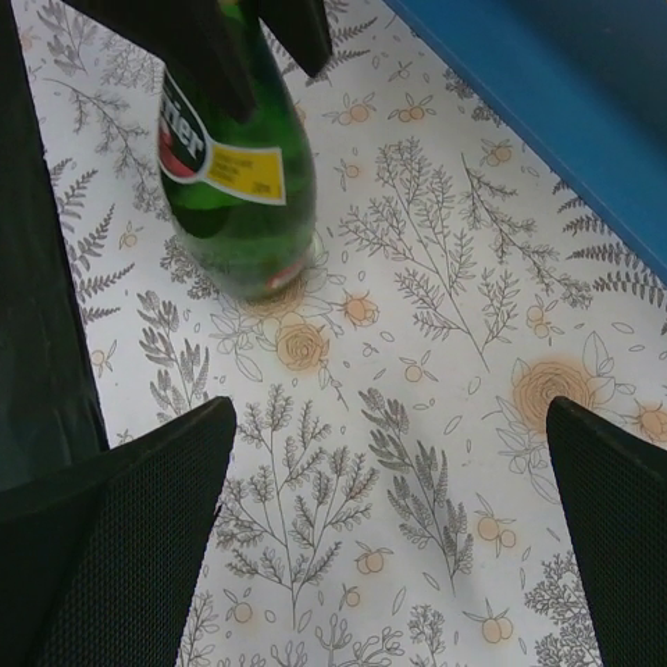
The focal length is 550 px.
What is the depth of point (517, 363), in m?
0.301
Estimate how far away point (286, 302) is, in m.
0.314
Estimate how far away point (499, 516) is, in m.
0.279
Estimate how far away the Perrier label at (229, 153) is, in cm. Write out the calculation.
True size ≈ 5.6 cm
Edges: (162, 173), (303, 132)
Apparent size = √((303 - 162)² + (173 - 132)²) = 147 px
Depth = focal length × true size / apparent size = 550 × 5.6 / 147 = 21.0 cm
